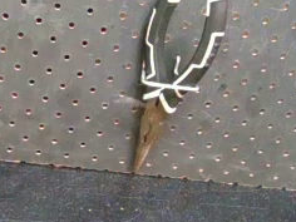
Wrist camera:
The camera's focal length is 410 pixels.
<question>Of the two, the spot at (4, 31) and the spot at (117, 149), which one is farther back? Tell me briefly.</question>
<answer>The spot at (117, 149) is further.</answer>
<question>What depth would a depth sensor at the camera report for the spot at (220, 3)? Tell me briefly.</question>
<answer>About 31 centimetres.</answer>
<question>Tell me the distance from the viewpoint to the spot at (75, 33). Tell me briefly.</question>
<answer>Somewhere near 32 centimetres.</answer>
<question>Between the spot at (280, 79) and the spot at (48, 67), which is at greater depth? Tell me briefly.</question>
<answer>The spot at (280, 79) lies farther out.</answer>
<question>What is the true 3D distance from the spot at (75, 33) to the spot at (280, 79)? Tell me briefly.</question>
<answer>About 18 centimetres apart.</answer>
